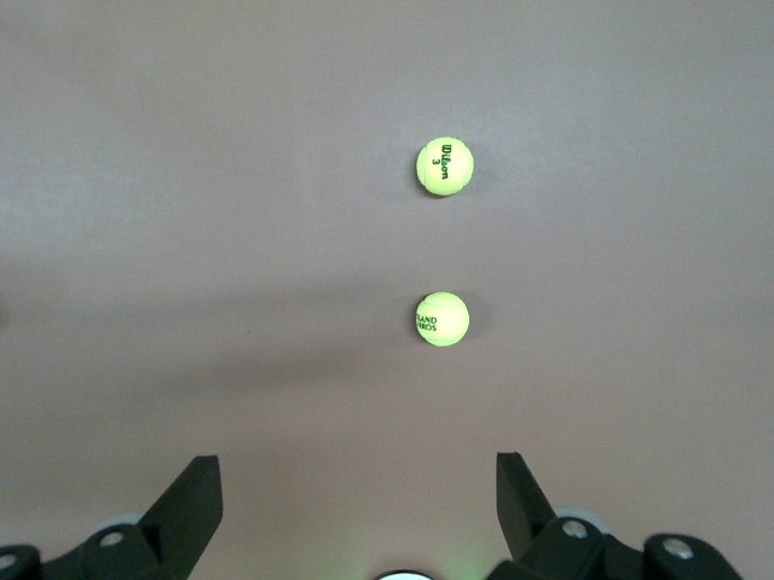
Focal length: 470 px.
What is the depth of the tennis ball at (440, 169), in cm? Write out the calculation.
Actual span ≈ 6.5 cm
Opposite edges: (424, 186), (464, 146)
Span in the image = √((464 - 424)² + (186 - 146)²) = 57 px
Distance from the camera = focal length × actual span / span in the image = 470 × 6.5 / 57 = 53.6 cm
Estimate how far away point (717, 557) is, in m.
0.094
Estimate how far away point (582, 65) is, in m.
0.568
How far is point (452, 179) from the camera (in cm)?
54.3
